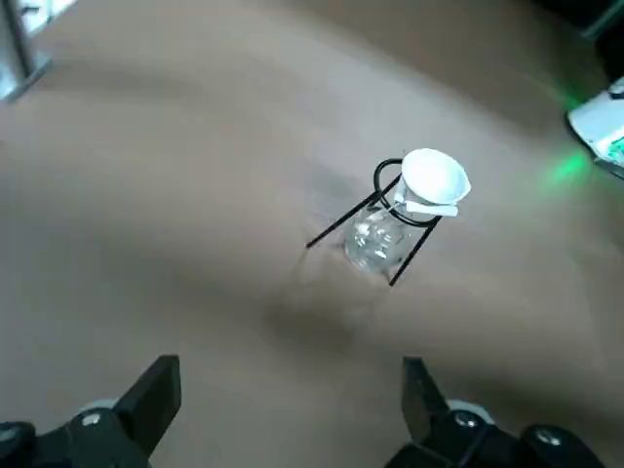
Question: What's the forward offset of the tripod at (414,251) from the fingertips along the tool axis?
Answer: 26.8 centimeters.

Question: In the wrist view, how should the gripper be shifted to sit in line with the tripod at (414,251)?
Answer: Right: 11.6 centimeters; up: 0.4 centimeters.

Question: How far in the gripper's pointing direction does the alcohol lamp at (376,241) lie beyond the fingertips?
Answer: 30.6 centimeters.

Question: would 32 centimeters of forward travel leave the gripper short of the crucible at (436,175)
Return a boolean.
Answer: False

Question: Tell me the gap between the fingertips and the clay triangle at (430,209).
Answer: 25.0 centimeters.

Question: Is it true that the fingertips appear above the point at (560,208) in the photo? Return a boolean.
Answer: False.

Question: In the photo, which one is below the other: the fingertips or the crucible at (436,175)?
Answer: The fingertips.

